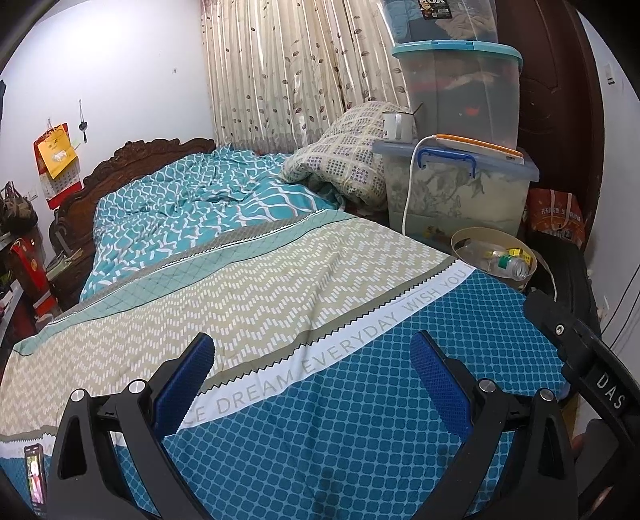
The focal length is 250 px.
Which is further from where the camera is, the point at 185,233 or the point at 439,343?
the point at 185,233

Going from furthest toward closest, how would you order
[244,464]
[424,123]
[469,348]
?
[424,123] > [469,348] > [244,464]

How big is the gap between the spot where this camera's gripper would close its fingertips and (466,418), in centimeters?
9.0

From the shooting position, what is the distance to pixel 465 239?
0.510 metres

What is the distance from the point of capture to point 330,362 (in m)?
0.265

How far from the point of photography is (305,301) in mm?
358

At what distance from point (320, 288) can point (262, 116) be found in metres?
1.774

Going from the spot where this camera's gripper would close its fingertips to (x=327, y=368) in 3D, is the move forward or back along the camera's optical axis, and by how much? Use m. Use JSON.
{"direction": "forward", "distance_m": 0.128}

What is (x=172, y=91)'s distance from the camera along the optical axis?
1.594m

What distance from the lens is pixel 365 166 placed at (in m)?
0.687

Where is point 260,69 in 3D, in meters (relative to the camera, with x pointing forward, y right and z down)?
(1.364, -0.405, -1.508)

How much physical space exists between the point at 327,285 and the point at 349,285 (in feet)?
0.120

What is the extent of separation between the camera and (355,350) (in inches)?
10.82

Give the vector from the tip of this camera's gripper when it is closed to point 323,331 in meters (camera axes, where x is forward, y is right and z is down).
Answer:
(0.177, 0.011, 0.045)

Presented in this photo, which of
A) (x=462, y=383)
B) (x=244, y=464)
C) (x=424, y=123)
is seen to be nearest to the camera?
(x=462, y=383)

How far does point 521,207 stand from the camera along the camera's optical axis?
0.424 metres

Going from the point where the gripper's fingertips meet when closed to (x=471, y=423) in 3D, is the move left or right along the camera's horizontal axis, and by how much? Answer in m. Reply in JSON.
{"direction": "right", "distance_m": 0.048}

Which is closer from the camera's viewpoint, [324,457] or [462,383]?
[462,383]

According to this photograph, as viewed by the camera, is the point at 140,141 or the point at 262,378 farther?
the point at 140,141

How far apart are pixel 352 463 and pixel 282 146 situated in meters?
1.872

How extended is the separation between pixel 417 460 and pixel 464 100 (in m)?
0.705

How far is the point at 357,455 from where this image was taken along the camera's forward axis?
170 mm

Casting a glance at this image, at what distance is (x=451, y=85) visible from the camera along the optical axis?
1.356 ft

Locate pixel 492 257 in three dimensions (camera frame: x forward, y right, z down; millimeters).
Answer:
(391, 350, -23)

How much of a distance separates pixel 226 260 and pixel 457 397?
534mm

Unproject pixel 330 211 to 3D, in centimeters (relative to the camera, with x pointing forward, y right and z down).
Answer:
(65.0, 4.3, -15.6)

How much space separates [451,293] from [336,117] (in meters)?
1.326
